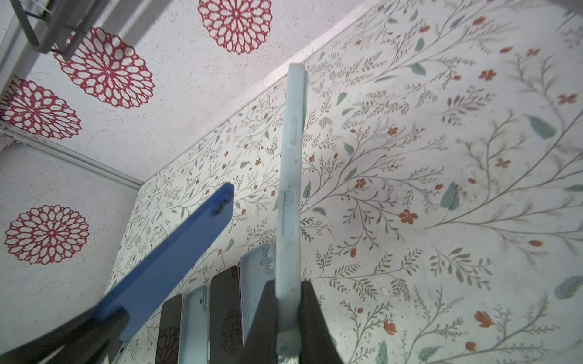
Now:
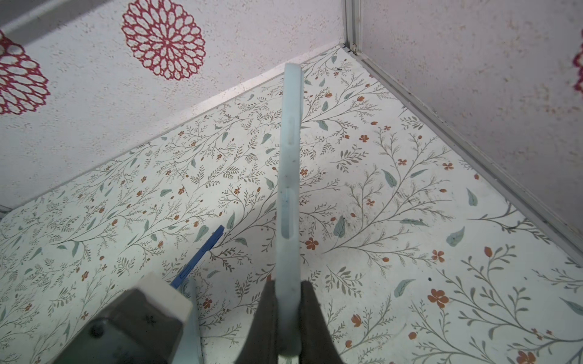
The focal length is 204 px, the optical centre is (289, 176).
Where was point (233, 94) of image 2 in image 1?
[301, 58]
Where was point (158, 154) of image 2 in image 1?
[236, 130]
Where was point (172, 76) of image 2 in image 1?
[243, 50]
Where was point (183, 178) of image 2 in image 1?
[258, 150]
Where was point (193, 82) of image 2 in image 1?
[262, 53]
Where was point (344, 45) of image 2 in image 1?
out of view
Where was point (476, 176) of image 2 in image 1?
out of view
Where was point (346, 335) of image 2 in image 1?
[466, 335]
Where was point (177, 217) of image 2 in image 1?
[255, 186]
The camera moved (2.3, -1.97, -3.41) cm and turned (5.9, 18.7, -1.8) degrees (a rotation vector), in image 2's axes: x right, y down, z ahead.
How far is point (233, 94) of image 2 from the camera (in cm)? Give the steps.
Same point in image 1: (301, 58)
Lens distortion: small, but non-square pixels can throw off triangulation
Depth by eye ≈ 60.4 cm
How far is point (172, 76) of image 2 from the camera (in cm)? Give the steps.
Same point in image 1: (243, 50)
Lens distortion: small, but non-square pixels can throw off triangulation
Depth by eye ≈ 54.8 cm
